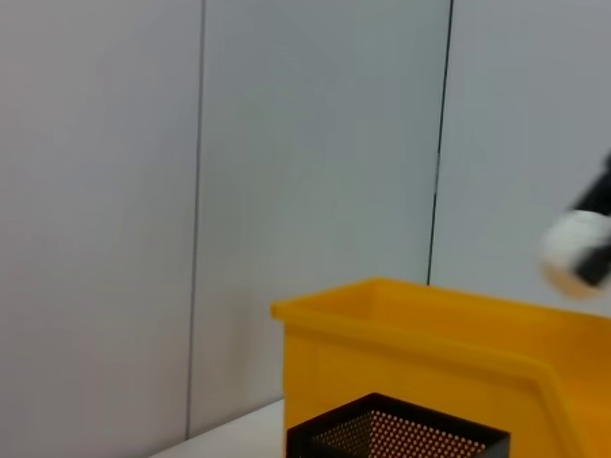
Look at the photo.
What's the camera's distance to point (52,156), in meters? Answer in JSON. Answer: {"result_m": 0.493}
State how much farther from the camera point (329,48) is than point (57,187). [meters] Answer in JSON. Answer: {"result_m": 0.223}
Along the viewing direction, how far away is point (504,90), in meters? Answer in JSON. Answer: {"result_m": 0.894}
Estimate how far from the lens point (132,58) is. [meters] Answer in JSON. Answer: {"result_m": 0.536}
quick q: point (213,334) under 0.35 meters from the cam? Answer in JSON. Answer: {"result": false}
